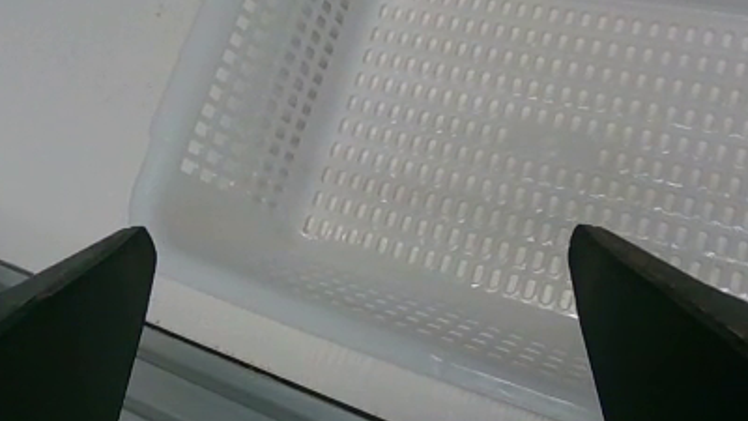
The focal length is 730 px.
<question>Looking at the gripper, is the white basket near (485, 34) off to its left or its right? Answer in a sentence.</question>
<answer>Horizontally, the white basket near (485, 34) is offset from the gripper to the right.</answer>
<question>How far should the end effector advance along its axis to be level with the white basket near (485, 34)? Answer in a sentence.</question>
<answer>Moving straight along its axis, the tool tip reaches the level of the white basket near (485, 34) after 254 millimeters.</answer>
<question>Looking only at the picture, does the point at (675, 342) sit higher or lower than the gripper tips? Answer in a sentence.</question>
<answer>The point at (675, 342) is lower in the picture.</answer>
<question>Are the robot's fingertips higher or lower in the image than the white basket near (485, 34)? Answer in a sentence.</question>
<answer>In the image, the robot's fingertips appear lower than the white basket near (485, 34).</answer>
